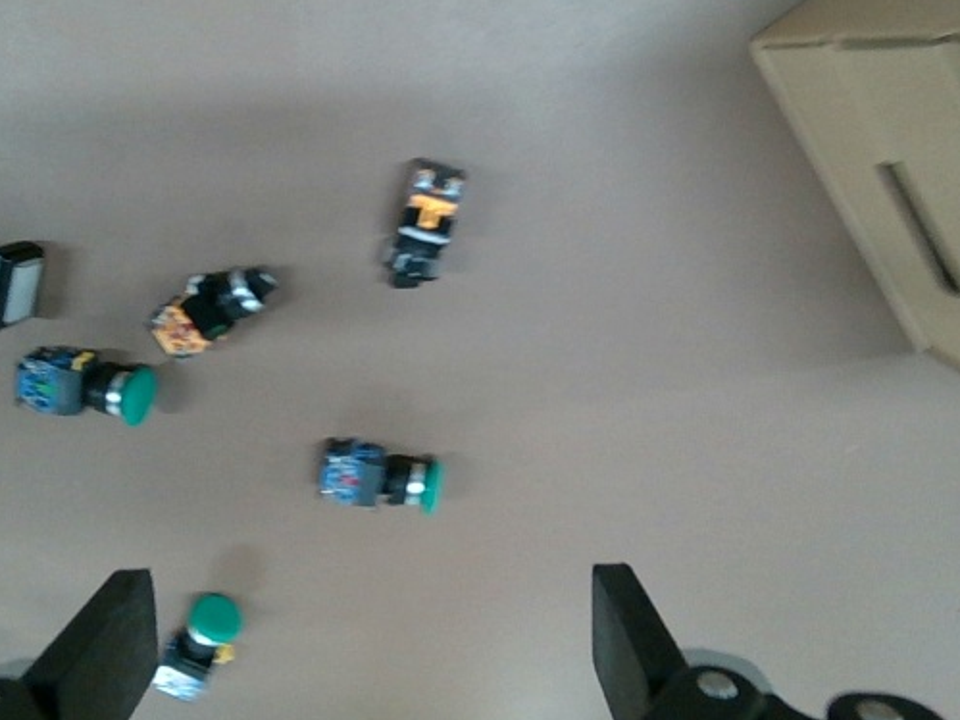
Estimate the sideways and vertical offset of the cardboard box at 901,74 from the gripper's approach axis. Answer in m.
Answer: right: 0.21 / up: 0.14
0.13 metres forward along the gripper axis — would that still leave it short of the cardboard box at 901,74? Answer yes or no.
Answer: Yes
